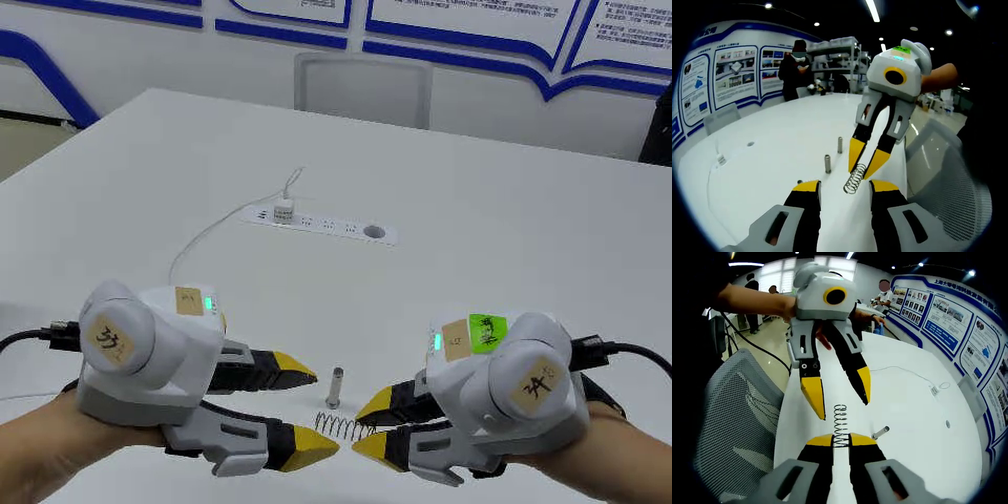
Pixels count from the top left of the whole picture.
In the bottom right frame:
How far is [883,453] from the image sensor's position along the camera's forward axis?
0.20 metres

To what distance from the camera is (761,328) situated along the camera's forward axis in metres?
2.32

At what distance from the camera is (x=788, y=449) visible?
0.579 ft

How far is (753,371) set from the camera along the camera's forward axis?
18.2 cm

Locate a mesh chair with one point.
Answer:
[740,425]

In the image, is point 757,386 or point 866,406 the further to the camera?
point 866,406

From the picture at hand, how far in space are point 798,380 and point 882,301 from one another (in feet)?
8.69

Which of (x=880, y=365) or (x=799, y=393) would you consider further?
(x=880, y=365)

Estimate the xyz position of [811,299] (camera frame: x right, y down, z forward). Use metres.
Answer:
(-0.034, -0.091, 0.095)

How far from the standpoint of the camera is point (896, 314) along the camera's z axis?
290.4 cm

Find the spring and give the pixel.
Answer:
[840,427]

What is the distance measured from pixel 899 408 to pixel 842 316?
0.967 ft

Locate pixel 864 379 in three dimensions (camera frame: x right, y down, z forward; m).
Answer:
(0.029, -0.003, 0.140)

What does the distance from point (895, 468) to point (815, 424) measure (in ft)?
0.69

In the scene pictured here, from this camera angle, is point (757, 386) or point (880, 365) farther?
point (880, 365)

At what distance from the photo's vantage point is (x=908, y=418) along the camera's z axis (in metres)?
0.28

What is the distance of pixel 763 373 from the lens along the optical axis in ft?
0.68

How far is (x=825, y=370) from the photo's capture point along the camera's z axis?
0.35 meters

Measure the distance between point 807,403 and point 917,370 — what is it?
0.55 meters
